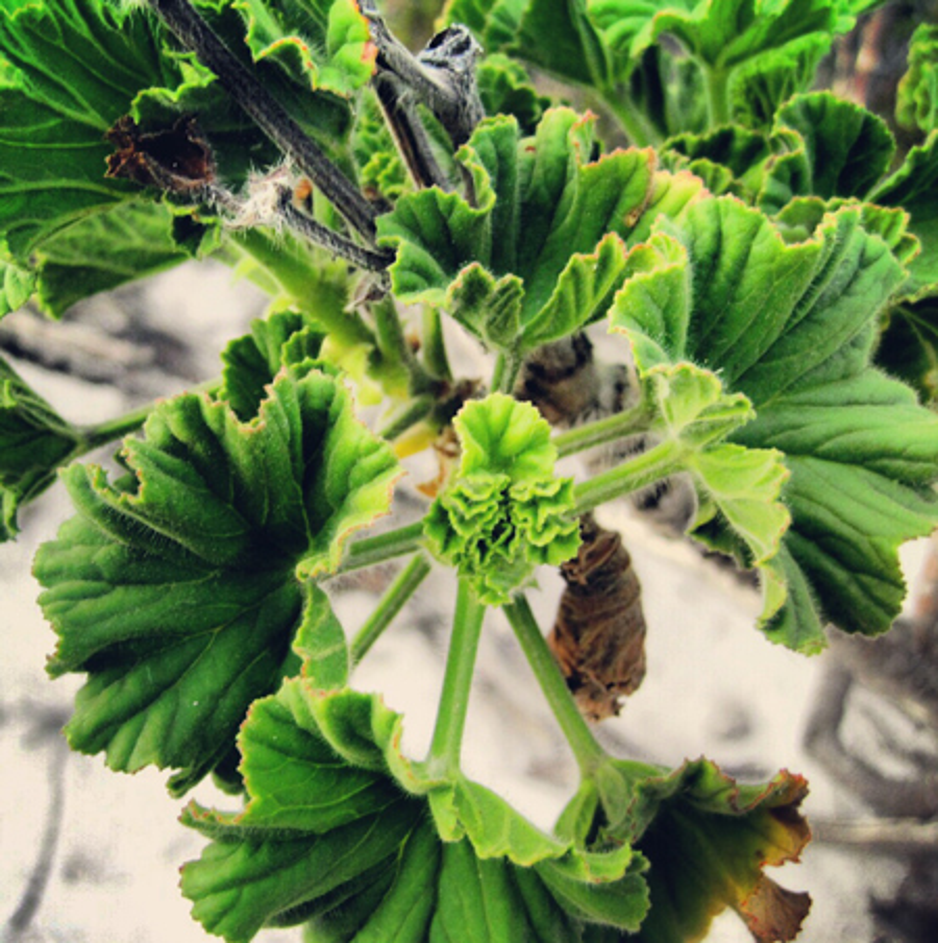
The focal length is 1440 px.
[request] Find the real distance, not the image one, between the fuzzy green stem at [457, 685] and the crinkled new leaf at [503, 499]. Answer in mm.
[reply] Estimated: 36 millimeters.
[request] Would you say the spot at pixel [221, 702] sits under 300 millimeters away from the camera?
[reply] yes
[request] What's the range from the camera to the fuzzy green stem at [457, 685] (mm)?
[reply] 223 millimeters or so.
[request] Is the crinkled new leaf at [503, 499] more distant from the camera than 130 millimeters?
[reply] yes
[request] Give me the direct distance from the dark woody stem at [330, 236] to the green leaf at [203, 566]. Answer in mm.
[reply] The distance is about 53 millimeters.
